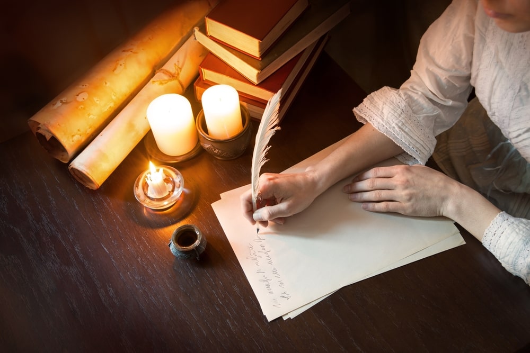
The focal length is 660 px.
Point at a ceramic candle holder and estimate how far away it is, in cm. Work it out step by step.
Location: (226, 144)
Endpoints: (199, 139), (250, 137)
Span in the image = sqrt((250 - 199)^2 + (139 - 137)^2) = 51 px
Real span: about 8.3 cm
Distance from the camera = focal length * real span / span in the image = 660 * 8.3 / 51 = 107.4 cm
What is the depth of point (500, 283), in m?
0.969
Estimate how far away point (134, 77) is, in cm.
108.7
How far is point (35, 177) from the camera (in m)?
1.072
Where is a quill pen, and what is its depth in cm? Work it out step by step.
Location: (264, 144)
Endpoints: (256, 232), (277, 91)
Span in the image = sqrt((277 - 256)^2 + (232 - 91)^2) = 143 px
Real span: about 20.7 cm
Distance from the camera = focal length * real span / span in the image = 660 * 20.7 / 143 = 95.5 cm
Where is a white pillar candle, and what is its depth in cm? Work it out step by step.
Location: (172, 124)
Endpoints: (162, 94), (182, 154)
Span in the image = sqrt((182 - 162)^2 + (154 - 94)^2) = 63 px
Real span: about 10.1 cm
Distance from the camera = focal length * real span / span in the image = 660 * 10.1 / 63 = 105.8 cm
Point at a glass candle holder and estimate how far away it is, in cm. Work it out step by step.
Location: (159, 189)
Endpoints: (134, 196), (183, 179)
Span in the image = sqrt((183 - 134)^2 + (196 - 179)^2) = 52 px
Real span: about 8.1 cm
Distance from the camera = focal length * real span / span in the image = 660 * 8.1 / 52 = 102.8 cm
